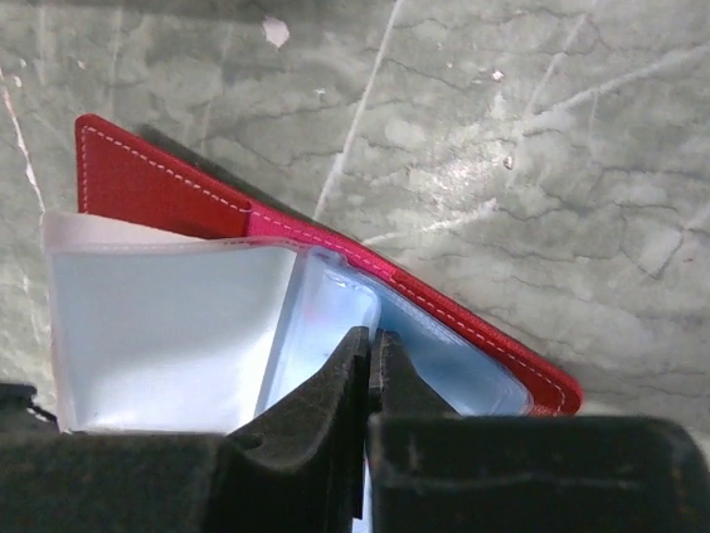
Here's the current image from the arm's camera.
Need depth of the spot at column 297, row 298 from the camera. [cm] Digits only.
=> 16.7
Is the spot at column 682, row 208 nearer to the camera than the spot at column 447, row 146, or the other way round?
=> spot at column 682, row 208
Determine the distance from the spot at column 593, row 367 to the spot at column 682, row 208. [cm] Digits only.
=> 4.5
